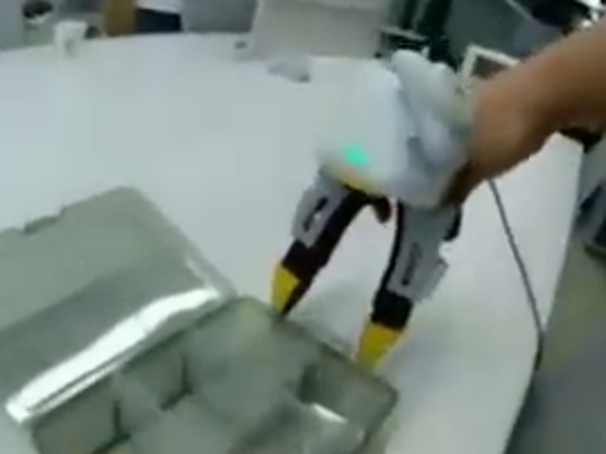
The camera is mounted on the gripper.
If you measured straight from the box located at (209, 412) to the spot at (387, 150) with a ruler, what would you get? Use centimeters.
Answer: 18.2cm
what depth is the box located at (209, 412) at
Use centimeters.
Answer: 27.0cm
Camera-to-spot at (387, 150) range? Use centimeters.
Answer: 22.8cm
